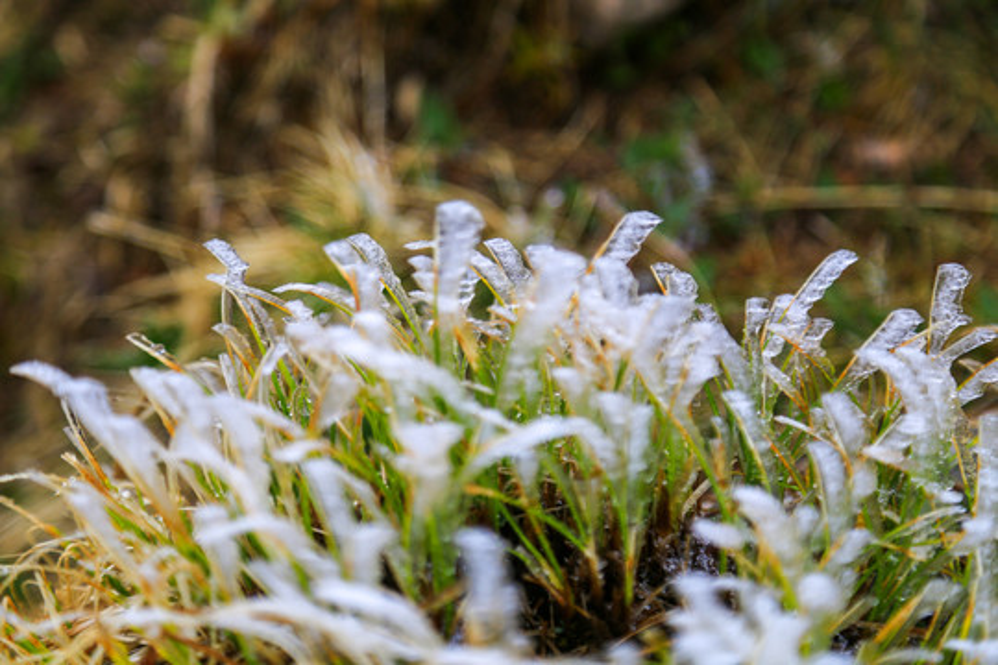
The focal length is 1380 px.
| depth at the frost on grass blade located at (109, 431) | 27.1 centimetres |
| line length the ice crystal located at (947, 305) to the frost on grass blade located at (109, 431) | 18.4 centimetres |
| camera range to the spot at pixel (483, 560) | 23.6 centimetres |
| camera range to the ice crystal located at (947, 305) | 31.1 centimetres |
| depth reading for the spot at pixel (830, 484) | 27.6 centimetres |
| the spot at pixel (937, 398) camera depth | 28.7 centimetres |
